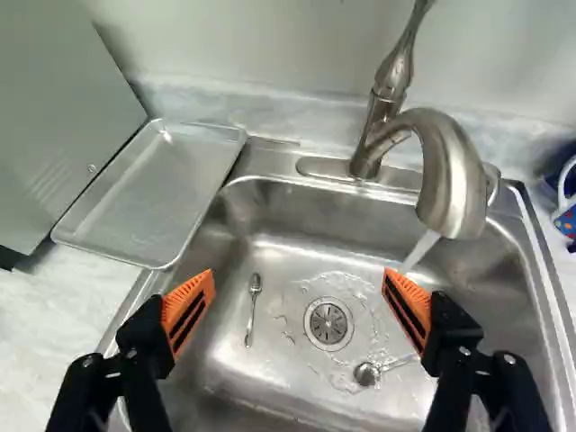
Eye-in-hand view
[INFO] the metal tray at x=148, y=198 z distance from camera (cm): 40
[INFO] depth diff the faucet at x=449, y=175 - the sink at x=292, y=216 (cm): -33
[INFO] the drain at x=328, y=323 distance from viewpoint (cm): 49
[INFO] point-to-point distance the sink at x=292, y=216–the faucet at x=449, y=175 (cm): 36
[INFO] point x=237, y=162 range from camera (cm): 45
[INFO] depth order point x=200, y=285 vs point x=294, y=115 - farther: point x=294, y=115
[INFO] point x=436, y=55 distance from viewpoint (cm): 33
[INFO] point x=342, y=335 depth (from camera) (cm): 48
